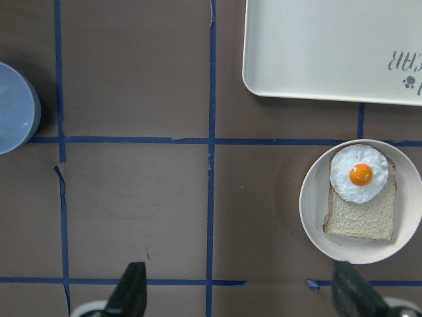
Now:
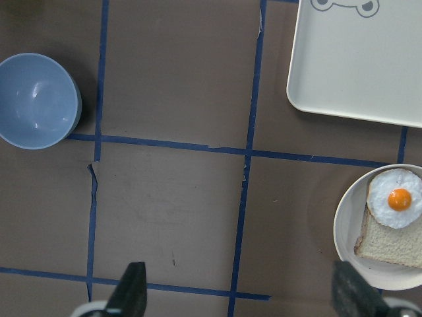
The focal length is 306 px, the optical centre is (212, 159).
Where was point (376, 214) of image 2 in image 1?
[339, 191]
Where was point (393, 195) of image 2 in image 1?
[354, 170]
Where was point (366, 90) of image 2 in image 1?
[320, 71]
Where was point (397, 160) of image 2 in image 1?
[357, 136]
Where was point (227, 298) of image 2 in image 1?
[204, 286]
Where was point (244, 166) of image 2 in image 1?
[209, 155]
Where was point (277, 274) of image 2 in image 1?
[250, 258]
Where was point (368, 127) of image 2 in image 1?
[326, 107]
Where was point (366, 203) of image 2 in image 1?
[330, 181]
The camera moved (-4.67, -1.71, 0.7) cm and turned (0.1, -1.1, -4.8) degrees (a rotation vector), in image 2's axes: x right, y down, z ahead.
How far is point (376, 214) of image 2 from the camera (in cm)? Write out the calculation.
Same point in image 1: (339, 191)
Lens distortion: small
Corrected for the turn = (339, 191) rotated by (-0.1, 1.1, 4.8) degrees = (343, 203)
Parallax in x = 343 - 376 = -33 px
Pixels from centre = 343 - 212 = 131 px
Depth = (focal length · move right - pixels from centre · move ahead) / parallax = (306 · (-4.67) - 131 · 0.7) / (-33) = (-1429.02 - 91.7) / (-33) = -1520.72 / (-33) = 46.1 cm
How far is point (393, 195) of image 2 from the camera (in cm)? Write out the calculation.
Same point in image 1: (354, 170)
Lens distortion: small
Corrected for the turn = (354, 170) rotated by (-0.1, 1.1, 4.8) degrees = (360, 183)
Parallax in x = 360 - 393 = -33 px
Pixels from centre = 360 - 212 = 148 px
Depth = (focal length · move right - pixels from centre · move ahead) / parallax = (306 · (-4.67) - 148 · 0.7) / (-33) = (-1429.02 - 103.6) / (-33) = -1532.62 / (-33) = 46.4 cm
